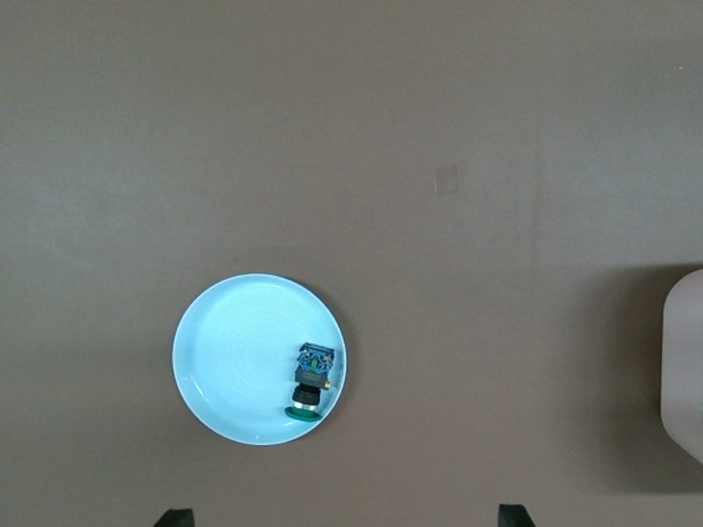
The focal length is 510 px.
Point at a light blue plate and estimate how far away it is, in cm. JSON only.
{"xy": [241, 333], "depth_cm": 55.4}
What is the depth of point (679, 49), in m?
0.516
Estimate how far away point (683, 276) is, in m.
0.542
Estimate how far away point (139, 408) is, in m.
0.569
